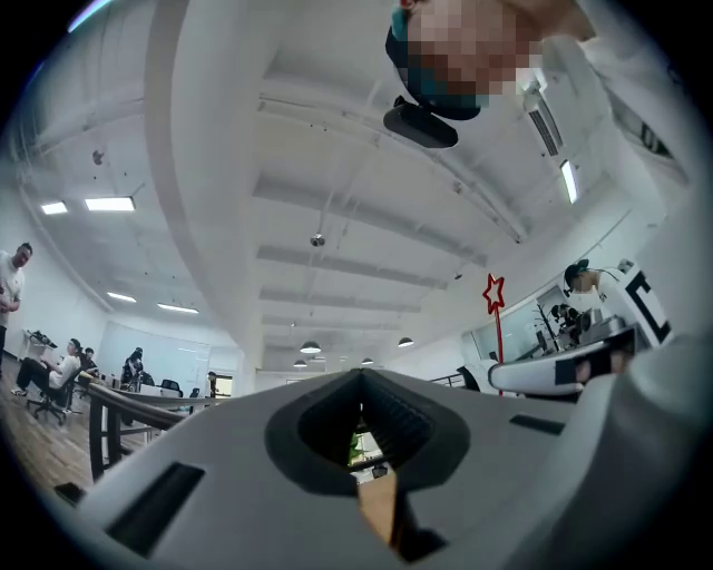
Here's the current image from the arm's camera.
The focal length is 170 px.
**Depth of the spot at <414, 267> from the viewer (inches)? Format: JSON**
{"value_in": 167.1}

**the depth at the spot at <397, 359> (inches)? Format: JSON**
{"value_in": 268.8}

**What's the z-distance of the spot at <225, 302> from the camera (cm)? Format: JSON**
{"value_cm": 207.0}

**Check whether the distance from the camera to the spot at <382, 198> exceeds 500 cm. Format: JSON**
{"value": false}

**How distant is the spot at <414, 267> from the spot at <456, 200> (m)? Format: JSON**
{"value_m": 1.993}

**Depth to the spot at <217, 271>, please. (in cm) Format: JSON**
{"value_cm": 164.7}

